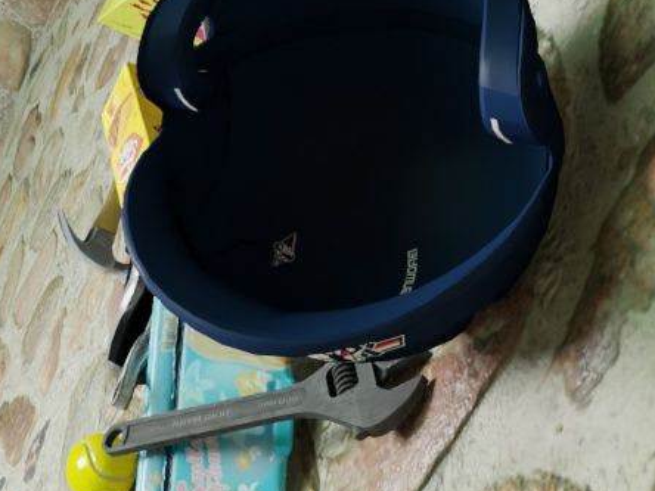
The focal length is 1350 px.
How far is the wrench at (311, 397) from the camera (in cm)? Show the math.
Edge pixels: (114, 424), (421, 404)
Actual span across the view ~ 20.5 cm
Apparent span = sqrt((421 - 114)**2 + (424 - 404)**2) = 308 px
Depth = focal length * actual span / apparent span = 1350 * 20.5 / 308 = 89.9 cm
